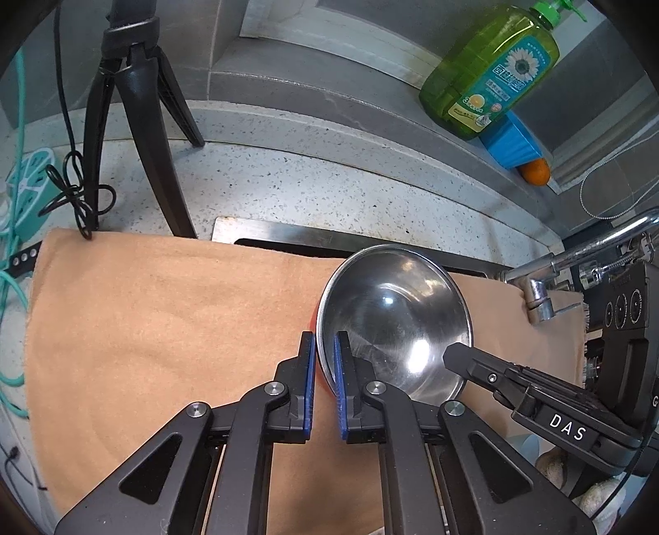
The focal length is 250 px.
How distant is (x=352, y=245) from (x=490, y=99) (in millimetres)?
239

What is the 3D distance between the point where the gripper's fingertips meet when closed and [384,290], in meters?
0.061

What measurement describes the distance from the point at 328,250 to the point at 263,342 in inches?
4.23

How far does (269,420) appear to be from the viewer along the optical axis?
0.224 feet

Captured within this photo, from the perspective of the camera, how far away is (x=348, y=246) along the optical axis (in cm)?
24.0

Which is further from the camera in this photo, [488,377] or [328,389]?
[328,389]

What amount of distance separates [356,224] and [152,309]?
204 mm

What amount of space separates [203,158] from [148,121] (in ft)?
0.465

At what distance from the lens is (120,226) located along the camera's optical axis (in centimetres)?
17.1

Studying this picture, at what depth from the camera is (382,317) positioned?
16.9 centimetres

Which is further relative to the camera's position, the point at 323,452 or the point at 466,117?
the point at 466,117

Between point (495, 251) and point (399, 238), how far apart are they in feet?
0.686

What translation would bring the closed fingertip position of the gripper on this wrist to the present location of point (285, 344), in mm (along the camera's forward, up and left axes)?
(31, -12, 26)

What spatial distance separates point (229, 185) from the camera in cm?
22.2

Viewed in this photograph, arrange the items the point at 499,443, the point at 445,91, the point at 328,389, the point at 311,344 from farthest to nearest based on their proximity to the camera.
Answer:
1. the point at 445,91
2. the point at 328,389
3. the point at 311,344
4. the point at 499,443

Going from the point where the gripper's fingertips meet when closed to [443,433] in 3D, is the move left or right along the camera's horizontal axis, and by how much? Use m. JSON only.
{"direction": "right", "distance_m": 0.036}

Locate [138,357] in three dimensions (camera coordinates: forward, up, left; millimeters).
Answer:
(123, -53, 119)

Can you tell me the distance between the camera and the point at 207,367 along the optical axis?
0.456 feet

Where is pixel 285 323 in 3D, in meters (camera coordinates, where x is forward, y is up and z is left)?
(0.166, -0.033, 0.027)

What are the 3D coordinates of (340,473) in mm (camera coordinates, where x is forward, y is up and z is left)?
(140, -143, -11)

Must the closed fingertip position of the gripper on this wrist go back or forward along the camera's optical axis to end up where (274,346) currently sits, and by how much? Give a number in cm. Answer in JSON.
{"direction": "forward", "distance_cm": 2.8}

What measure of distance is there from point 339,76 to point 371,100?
0.047 m

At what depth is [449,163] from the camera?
280 mm

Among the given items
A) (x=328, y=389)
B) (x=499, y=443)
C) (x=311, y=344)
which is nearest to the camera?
(x=499, y=443)

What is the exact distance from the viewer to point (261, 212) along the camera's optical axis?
22.5 cm

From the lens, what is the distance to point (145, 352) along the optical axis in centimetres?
12.6

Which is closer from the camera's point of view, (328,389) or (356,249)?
(328,389)
